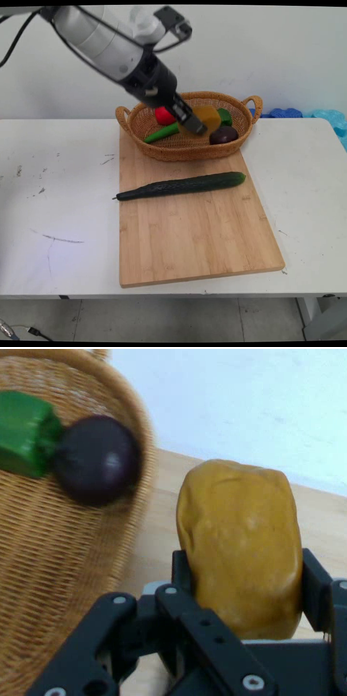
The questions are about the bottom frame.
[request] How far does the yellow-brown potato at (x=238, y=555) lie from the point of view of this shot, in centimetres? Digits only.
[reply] 16.8
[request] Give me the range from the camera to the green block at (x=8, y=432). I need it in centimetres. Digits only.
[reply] 38.5
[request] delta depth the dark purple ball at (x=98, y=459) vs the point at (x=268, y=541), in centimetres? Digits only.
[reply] 19.8
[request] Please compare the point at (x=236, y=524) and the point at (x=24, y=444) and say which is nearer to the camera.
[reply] point at (x=236, y=524)
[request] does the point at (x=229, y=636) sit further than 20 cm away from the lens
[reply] no
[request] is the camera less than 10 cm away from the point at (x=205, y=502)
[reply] no
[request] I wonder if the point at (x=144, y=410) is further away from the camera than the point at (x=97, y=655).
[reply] yes
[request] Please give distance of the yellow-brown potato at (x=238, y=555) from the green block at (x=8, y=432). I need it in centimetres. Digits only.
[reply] 29.1
